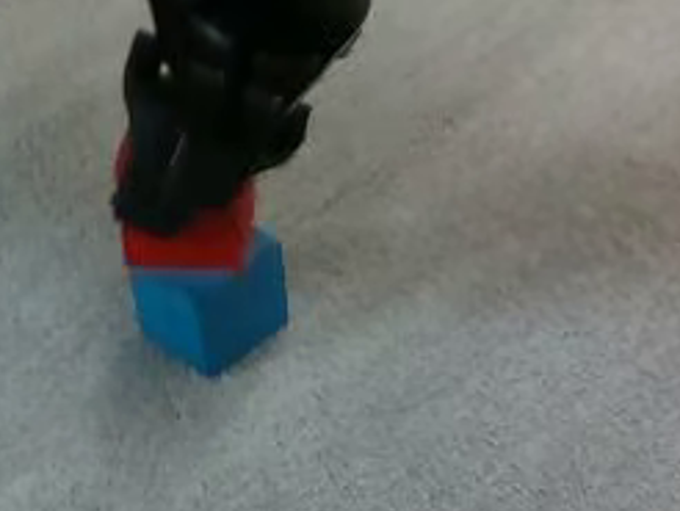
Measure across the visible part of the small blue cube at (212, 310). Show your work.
Physical size ~ 5.0 cm
Edge pixels: (146, 333), (282, 287)
Size in the image = sqrt((282 - 146)**2 + (333 - 287)**2) = 144 px
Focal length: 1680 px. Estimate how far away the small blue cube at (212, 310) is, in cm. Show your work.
Distance from the camera = focal length * physical size / size in the image = 1680 * 5.0 / 144 = 58.3 cm
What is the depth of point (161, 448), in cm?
56.1
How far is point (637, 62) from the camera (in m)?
0.654
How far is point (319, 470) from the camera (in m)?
0.545
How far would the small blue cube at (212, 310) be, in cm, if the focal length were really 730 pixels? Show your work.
Distance from the camera = focal length * physical size / size in the image = 730 * 5.0 / 144 = 25.3 cm
